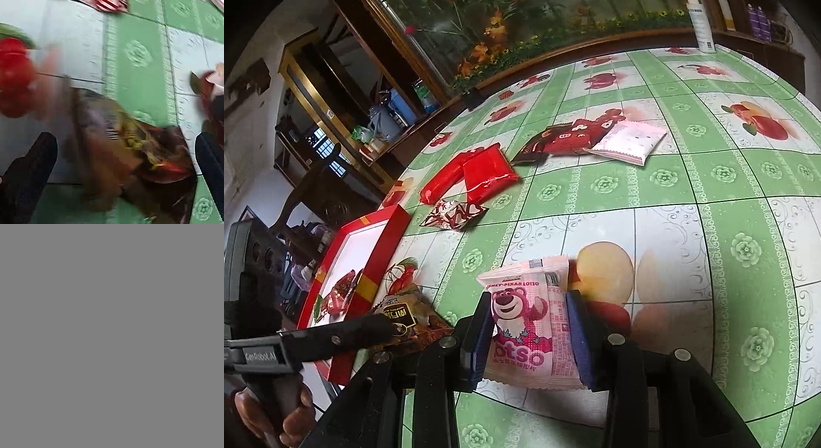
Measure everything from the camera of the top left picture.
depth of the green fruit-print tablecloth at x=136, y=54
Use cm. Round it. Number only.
17
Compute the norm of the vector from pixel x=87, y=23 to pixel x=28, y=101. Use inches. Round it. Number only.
3
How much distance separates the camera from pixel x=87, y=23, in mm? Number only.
162
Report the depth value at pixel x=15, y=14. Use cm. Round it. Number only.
14
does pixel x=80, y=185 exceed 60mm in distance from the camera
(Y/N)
Y
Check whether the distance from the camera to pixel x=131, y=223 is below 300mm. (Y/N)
Y
